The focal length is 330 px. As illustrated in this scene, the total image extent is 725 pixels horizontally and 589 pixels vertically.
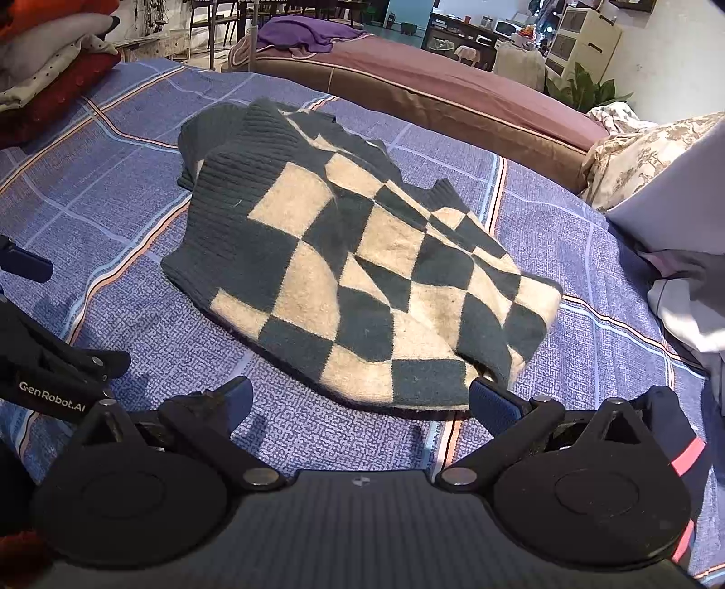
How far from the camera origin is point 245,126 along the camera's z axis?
263 millimetres

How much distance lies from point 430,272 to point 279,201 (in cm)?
14.2

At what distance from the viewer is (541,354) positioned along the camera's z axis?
281 mm

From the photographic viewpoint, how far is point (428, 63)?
3.021ft

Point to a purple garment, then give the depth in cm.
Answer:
[308, 33], 79.8 cm

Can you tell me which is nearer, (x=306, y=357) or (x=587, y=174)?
(x=306, y=357)

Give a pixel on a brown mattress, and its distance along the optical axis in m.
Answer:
(434,86), 0.806 m

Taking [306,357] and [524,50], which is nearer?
[306,357]

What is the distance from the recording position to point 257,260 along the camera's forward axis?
0.225m

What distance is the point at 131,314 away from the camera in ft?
0.736

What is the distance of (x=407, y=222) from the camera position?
0.295 m

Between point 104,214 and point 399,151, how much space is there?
38.4 centimetres

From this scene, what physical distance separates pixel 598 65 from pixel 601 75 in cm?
8.0

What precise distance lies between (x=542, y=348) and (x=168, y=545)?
321mm

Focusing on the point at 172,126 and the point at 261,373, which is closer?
the point at 261,373

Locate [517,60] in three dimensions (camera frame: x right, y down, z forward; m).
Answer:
(1.060, -1.610, 1.726)

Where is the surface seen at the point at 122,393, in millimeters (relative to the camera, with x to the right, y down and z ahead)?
(-174, 71, 191)

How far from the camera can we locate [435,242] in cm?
30.0

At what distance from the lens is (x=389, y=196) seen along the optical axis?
30.2cm
